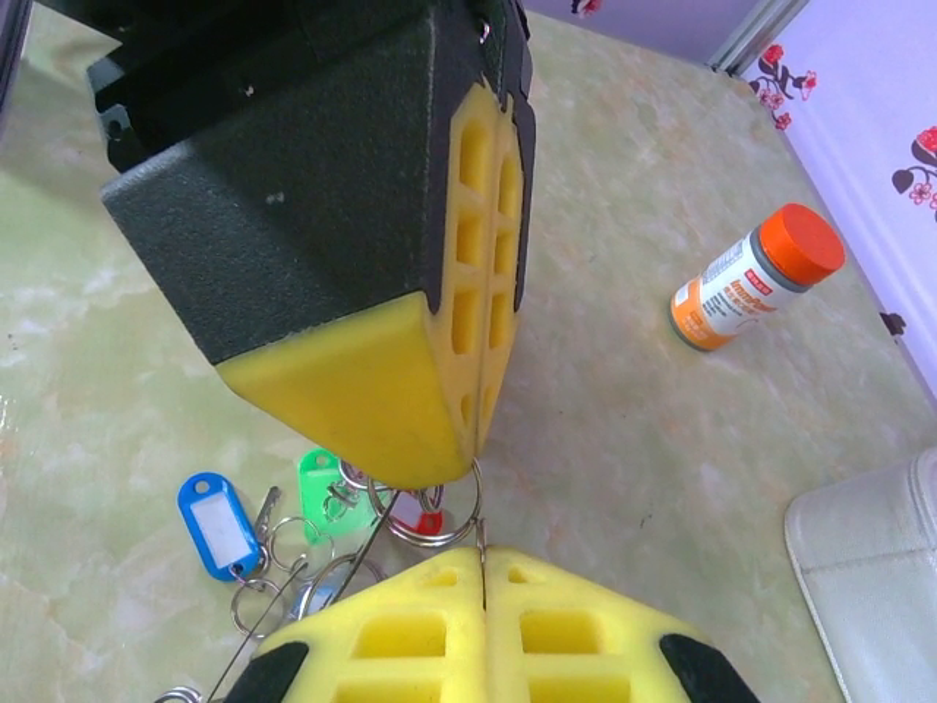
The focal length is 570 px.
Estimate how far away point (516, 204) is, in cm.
10.7
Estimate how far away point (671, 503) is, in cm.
34.7
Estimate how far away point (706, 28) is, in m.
0.723
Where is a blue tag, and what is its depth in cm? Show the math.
Position in the image: (220, 526)
Edge pixels: (197, 475), (240, 573)
Span in the image = √((240 − 197)² + (573 − 475)²) = 107 px
True span ≈ 4.6 cm
Distance = focal length × true span ÷ span in the image = 570 × 4.6 ÷ 107 = 24.5 cm
